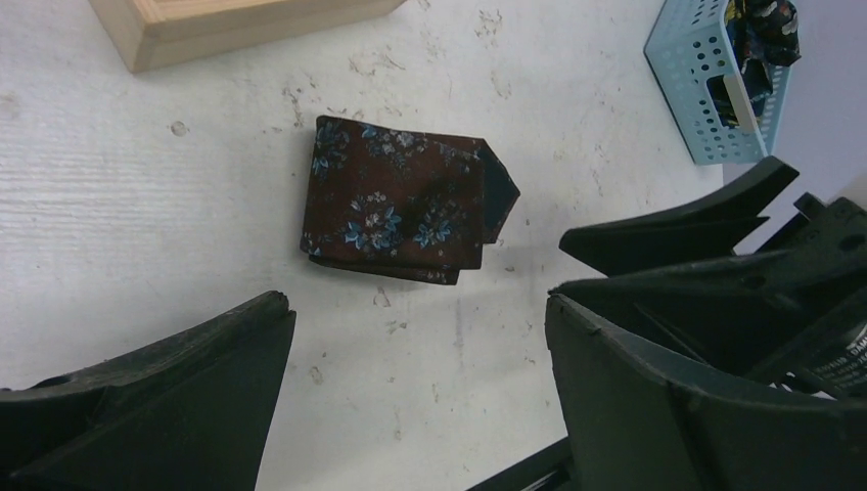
What lateral correction lines the TCP up with the wooden tray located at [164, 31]? Report lengths in centimeters. A rough figure will do. Use signs: + is right.
-10
How far does the camera sit from the wooden tray? Report lengths in centimeters. A rough figure will do.
17
